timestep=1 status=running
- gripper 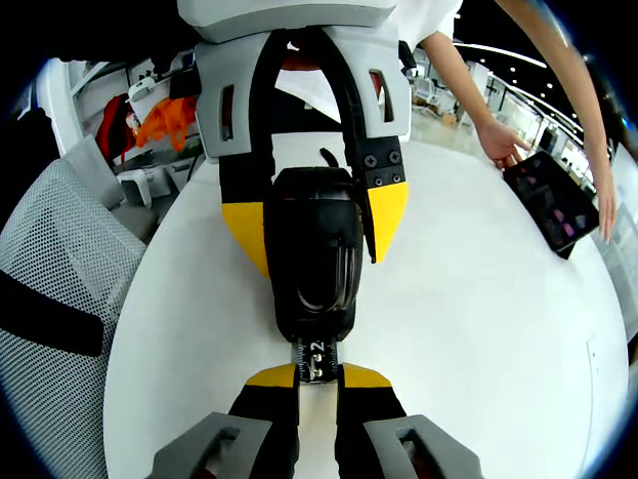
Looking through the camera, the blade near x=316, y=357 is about 11 centimeters away.
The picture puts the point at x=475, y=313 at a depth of 14 centimeters.
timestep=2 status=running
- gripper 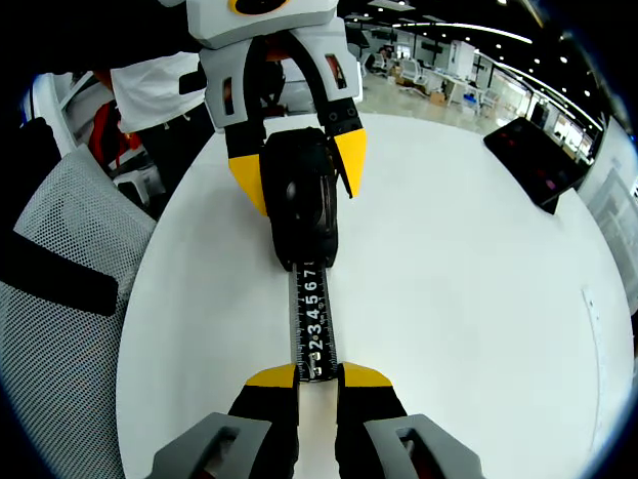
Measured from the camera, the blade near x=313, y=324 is 12 centimeters away.
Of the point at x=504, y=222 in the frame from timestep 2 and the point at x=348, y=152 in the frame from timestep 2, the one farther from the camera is the point at x=504, y=222 in the frame from timestep 2.
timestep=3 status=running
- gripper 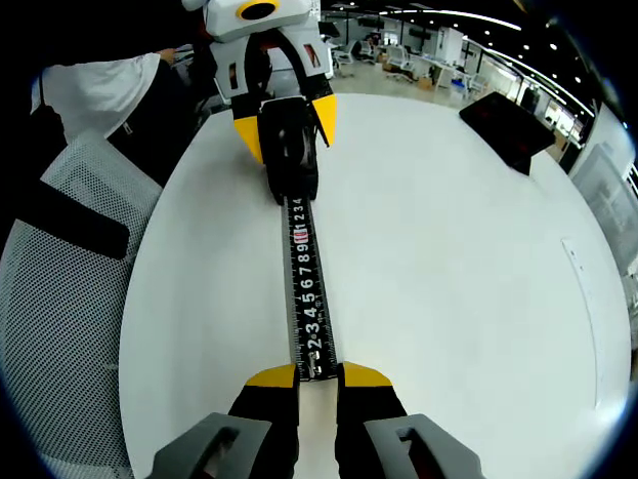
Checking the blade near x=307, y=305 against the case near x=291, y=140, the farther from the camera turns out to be the case.
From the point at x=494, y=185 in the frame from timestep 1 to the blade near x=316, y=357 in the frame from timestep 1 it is 41 centimeters.
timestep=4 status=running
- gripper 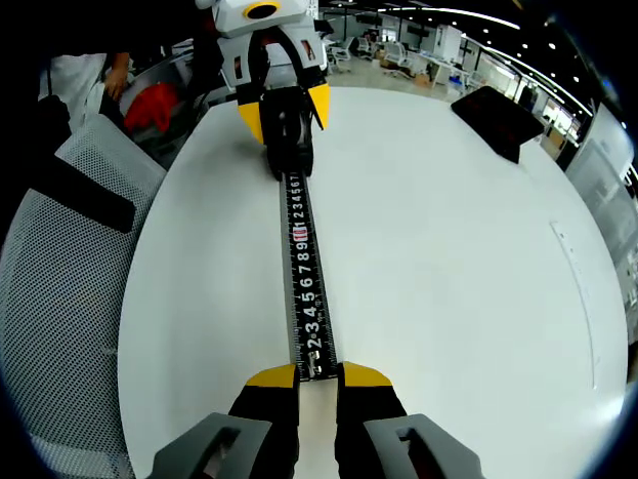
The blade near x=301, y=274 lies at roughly 14 centimeters from the camera.
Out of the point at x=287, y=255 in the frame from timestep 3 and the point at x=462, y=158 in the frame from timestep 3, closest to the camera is the point at x=287, y=255 in the frame from timestep 3.
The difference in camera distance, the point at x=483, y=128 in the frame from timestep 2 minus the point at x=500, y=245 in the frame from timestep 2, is 215 centimeters.
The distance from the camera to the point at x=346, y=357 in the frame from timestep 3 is 12 centimeters.
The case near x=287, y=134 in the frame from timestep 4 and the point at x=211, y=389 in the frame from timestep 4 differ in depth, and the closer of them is the point at x=211, y=389 in the frame from timestep 4.
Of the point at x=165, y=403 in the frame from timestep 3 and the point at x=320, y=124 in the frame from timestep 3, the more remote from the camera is the point at x=320, y=124 in the frame from timestep 3.
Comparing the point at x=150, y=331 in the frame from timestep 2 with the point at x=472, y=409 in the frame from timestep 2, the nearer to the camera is the point at x=472, y=409 in the frame from timestep 2.
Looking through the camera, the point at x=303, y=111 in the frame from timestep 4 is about 19 centimeters away.
